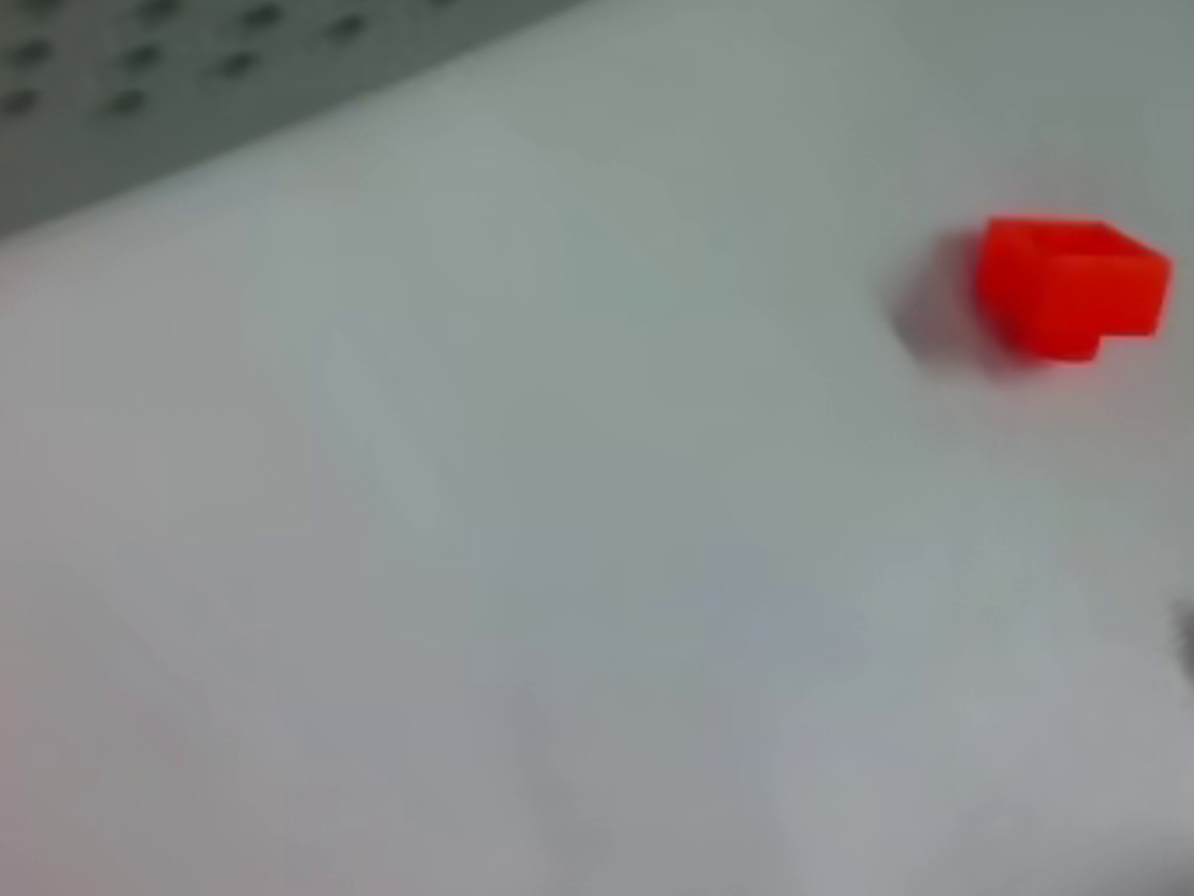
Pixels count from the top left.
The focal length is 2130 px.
**Question:** Width across the red block at (1066, 288), please.
**Answer:** 2.1 centimetres.

**Question:** What distance is the red block at (1066, 288) from the camera at?
**Answer:** 23.5 centimetres.

